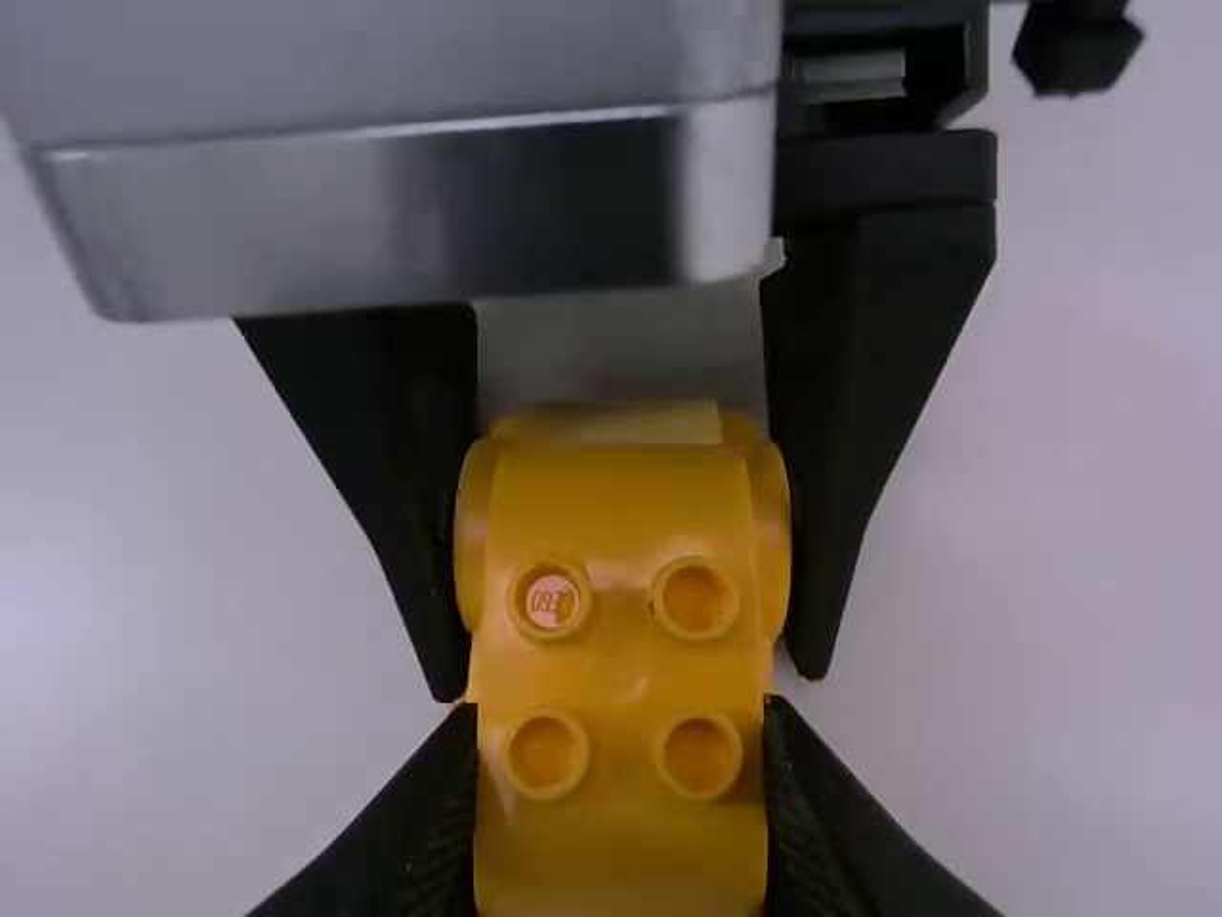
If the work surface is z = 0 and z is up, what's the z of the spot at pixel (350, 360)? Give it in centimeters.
6.0 cm
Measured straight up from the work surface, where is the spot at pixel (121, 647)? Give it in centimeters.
0.0 cm
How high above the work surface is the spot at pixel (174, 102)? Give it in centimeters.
11.0 cm
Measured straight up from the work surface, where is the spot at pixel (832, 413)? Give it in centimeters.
5.2 cm
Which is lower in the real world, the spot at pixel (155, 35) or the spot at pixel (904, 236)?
the spot at pixel (904, 236)
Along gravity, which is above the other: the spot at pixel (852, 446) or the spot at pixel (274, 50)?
the spot at pixel (274, 50)
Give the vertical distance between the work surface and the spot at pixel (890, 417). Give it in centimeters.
5.2 cm
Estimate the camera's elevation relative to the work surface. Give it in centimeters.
14.6 cm
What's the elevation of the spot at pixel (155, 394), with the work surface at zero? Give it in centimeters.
0.0 cm
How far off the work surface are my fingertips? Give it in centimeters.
4.5 cm
